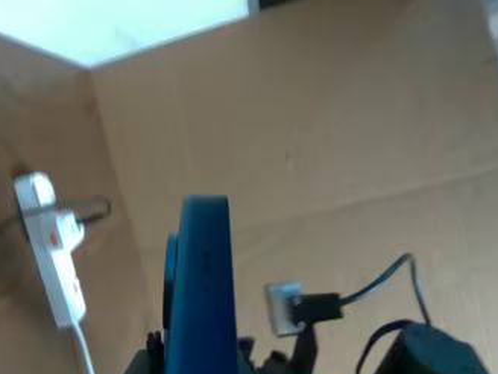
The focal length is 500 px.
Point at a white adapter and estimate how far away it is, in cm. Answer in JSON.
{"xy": [55, 230], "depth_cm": 62.0}
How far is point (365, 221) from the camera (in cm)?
95.8
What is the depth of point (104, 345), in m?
0.791
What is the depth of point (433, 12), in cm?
88.9
